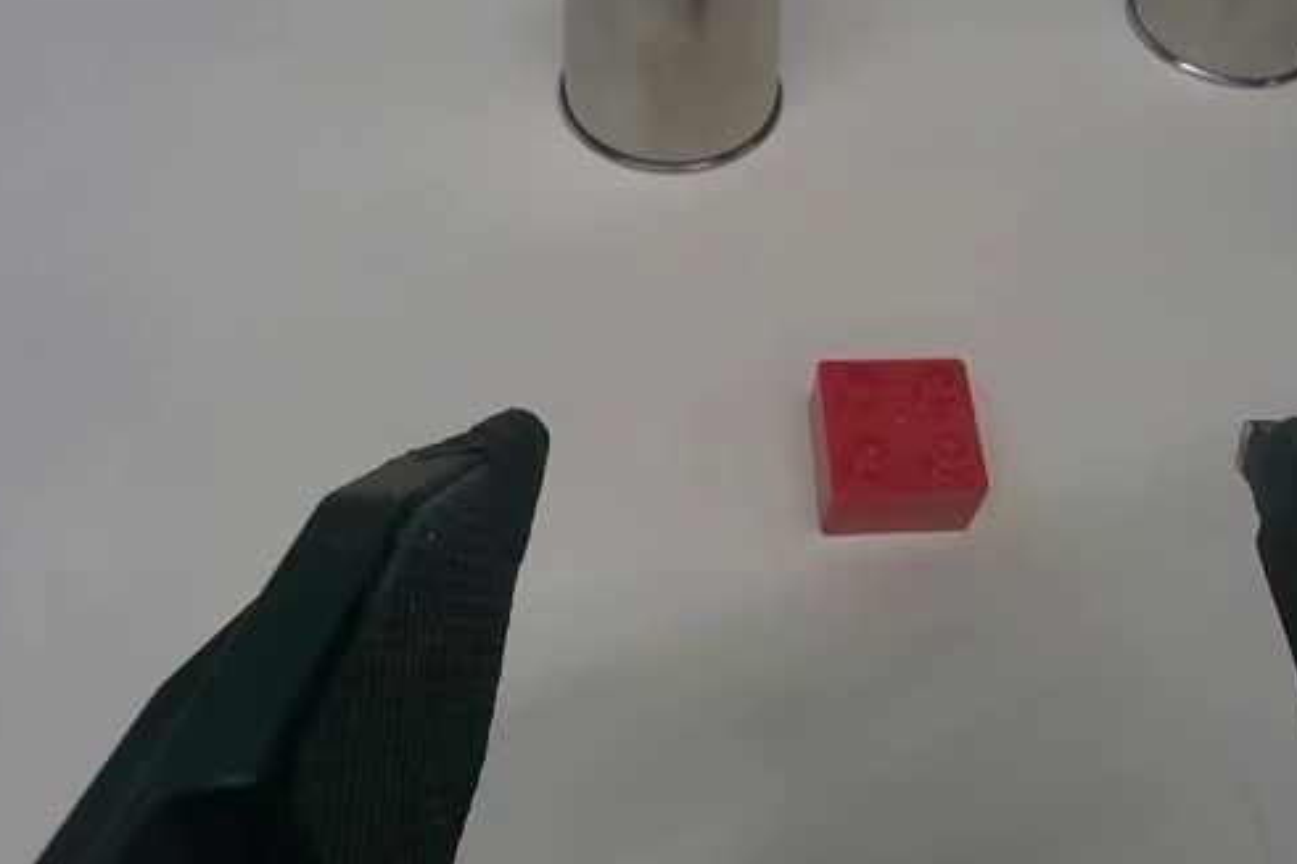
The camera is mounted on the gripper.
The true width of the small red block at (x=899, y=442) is 32 mm.
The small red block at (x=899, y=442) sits 203 mm from the camera.
